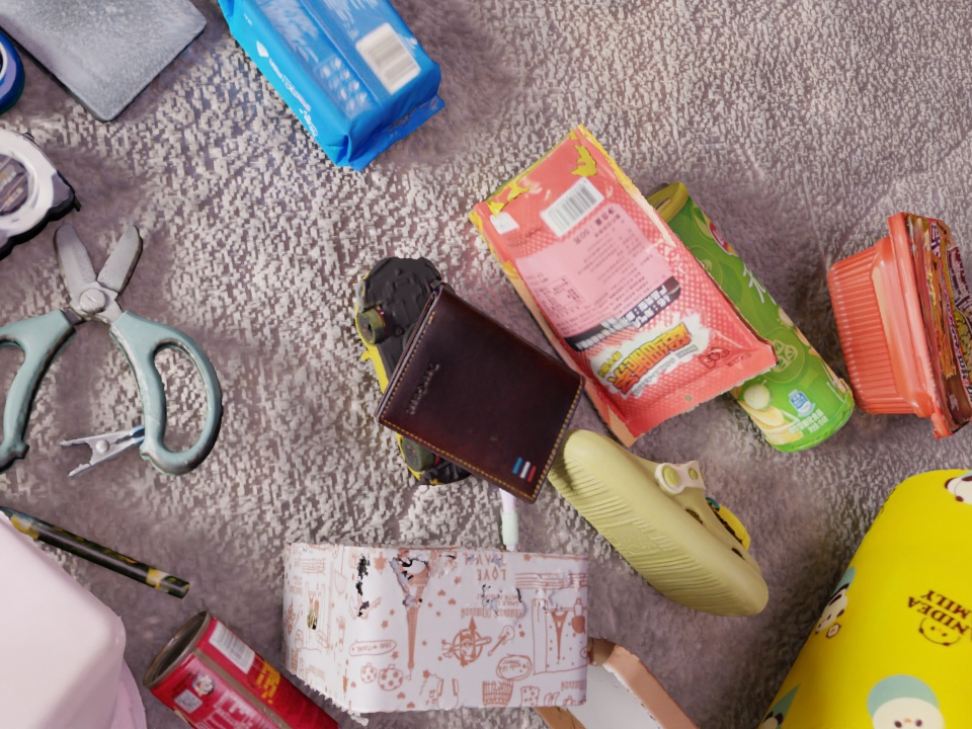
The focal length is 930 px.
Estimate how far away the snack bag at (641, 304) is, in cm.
63.4
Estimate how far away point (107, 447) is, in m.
0.531
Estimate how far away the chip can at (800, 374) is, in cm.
68.6
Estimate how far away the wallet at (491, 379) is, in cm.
59.3
